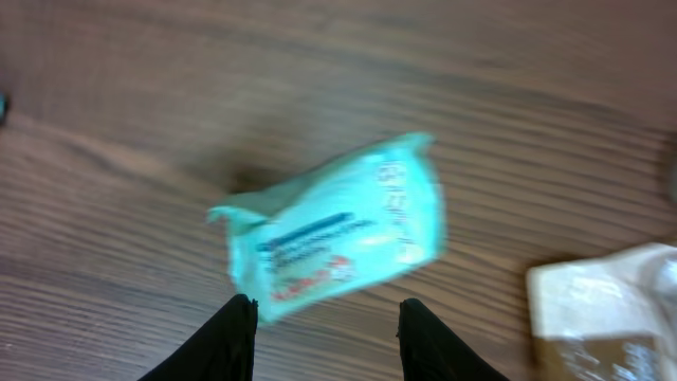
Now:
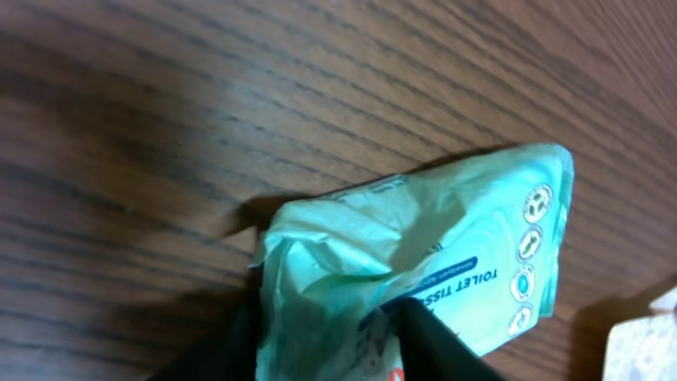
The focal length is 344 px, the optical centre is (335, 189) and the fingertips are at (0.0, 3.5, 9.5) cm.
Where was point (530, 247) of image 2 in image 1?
[393, 202]
